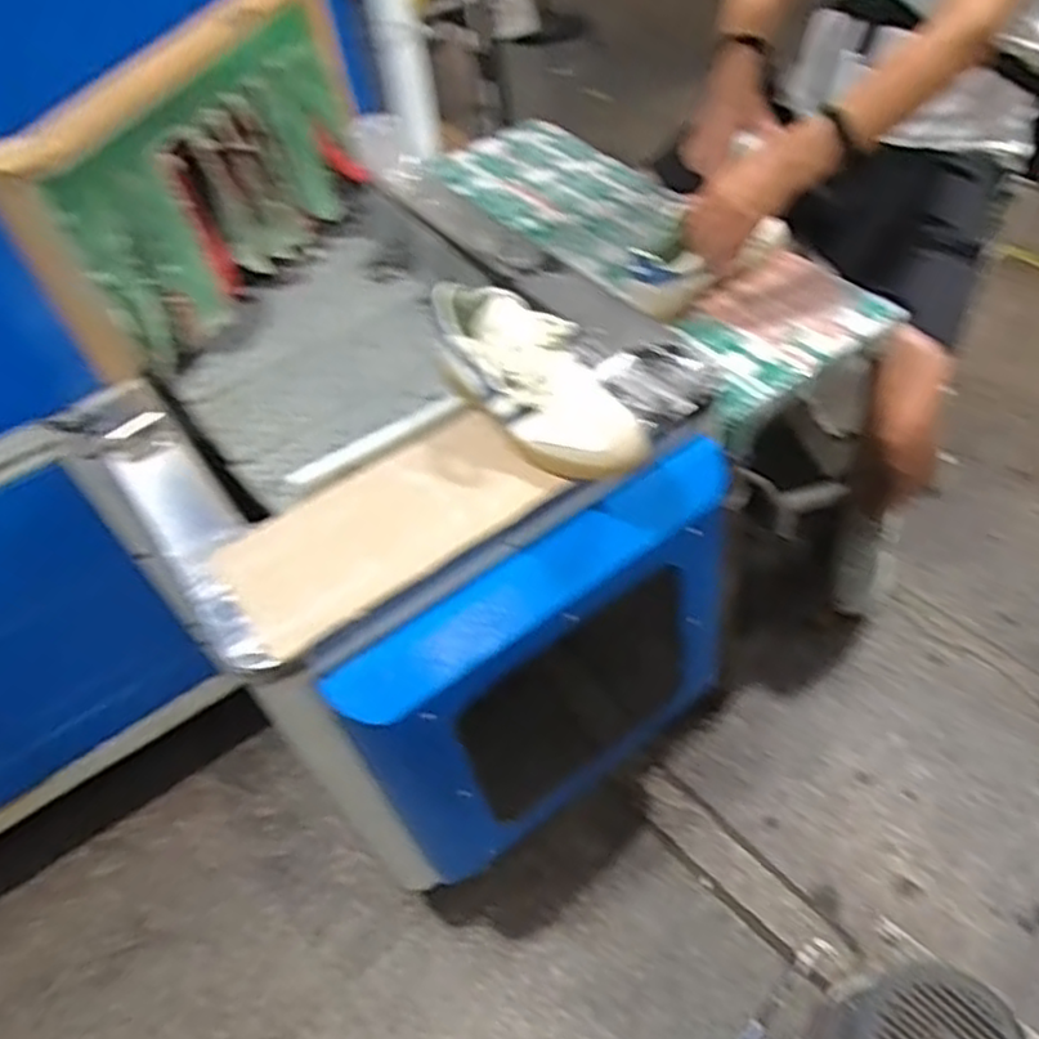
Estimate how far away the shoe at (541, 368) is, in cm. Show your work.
Opposite edges: (438, 283), (627, 471)
Real size across the view ≈ 28.5 cm
Apparent size = √((627 − 438)² + (471 − 283)²) = 267 px
Focal length ≈ 870 px
Distance = focal length × real size / apparent size = 870 × 28.5 / 267 = 92.9 cm
